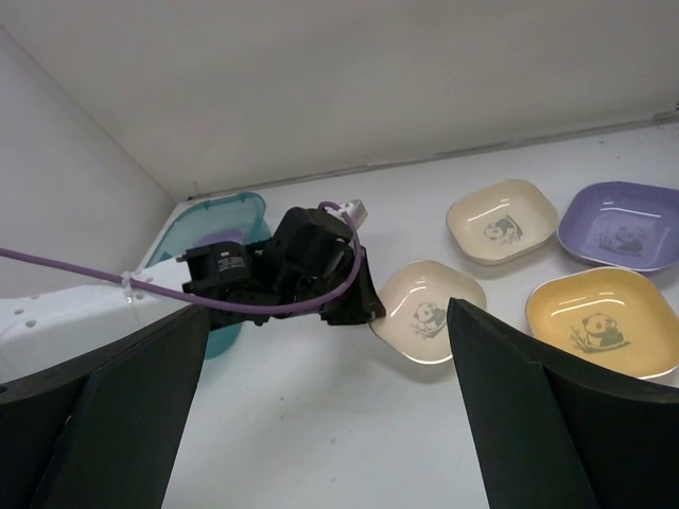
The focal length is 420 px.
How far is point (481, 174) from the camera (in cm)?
73.8
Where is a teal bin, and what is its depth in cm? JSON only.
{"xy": [241, 211], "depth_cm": 87.5}
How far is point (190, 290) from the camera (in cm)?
38.1
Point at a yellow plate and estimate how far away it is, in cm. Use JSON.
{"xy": [605, 315], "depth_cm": 50.1}
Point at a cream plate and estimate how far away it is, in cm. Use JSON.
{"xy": [416, 296], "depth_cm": 61.1}
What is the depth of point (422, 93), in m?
0.743
